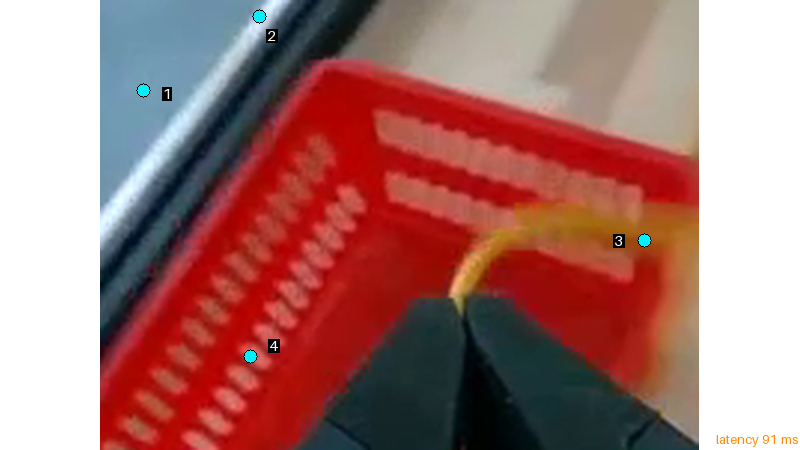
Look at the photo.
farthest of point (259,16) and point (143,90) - Point (143,90).
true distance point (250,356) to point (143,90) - 1.419m.
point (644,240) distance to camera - 0.247m.
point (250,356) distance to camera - 0.272m.
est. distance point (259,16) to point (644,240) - 0.170m.
